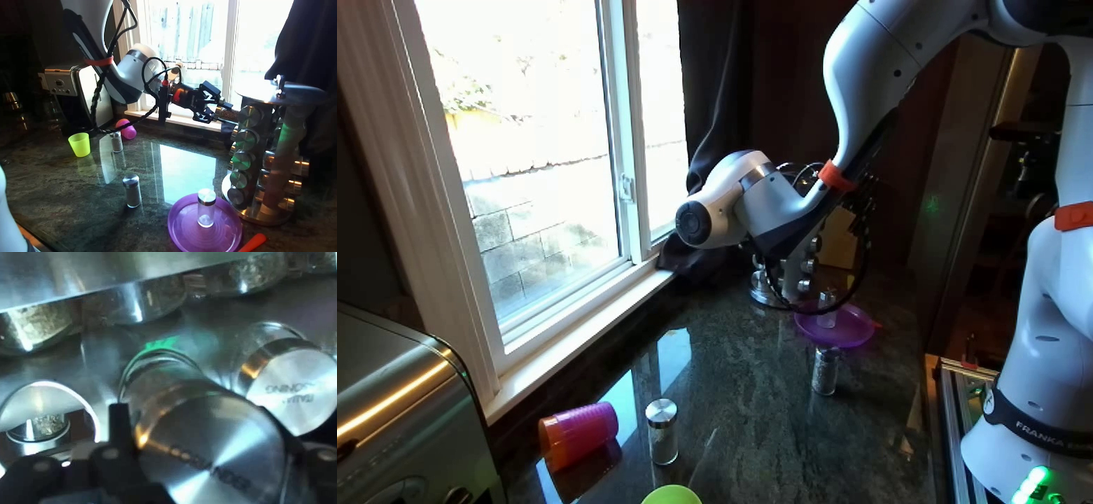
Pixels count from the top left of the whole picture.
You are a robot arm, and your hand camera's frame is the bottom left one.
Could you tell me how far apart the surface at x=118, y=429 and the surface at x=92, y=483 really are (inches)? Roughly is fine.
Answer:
It's about 1 inch.
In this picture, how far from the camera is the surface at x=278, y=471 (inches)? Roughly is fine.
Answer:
Depth: 6 inches.
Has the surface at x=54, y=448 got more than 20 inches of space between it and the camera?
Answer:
No.
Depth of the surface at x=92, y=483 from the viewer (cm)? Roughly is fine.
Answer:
Approximately 12 centimetres.
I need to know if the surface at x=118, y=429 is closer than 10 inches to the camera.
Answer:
Yes.
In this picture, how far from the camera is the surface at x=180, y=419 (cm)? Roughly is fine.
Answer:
13 centimetres.
